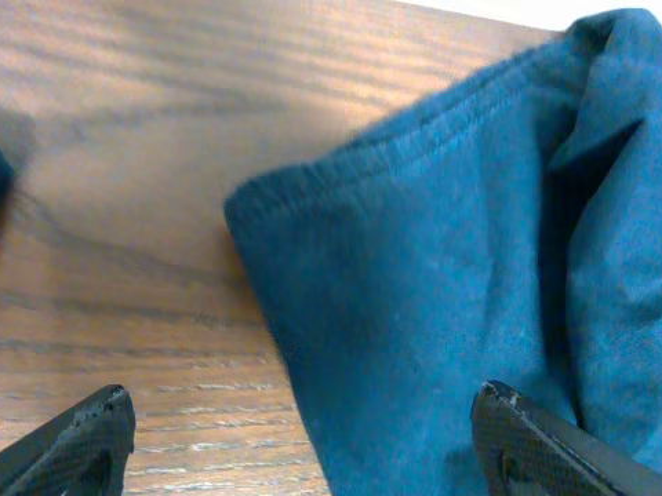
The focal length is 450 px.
Say the depth of the surface at (x=29, y=91). (in mm) 150
How far back from the lens is the surface at (x=239, y=62)? (in mm) 180
How far back from the lens is the surface at (x=428, y=183)? (in mm) 193
How far do you reckon the surface at (x=29, y=91) is from the surface at (x=495, y=204)? (in mm) 189
Tell me the distance from the camera to the surface at (x=588, y=134). (in mm) 190
What's the camera's distance to the surface at (x=495, y=204)? (in mm) 203
How far is the surface at (x=374, y=223) from where the picture was taken? (in mm) 179
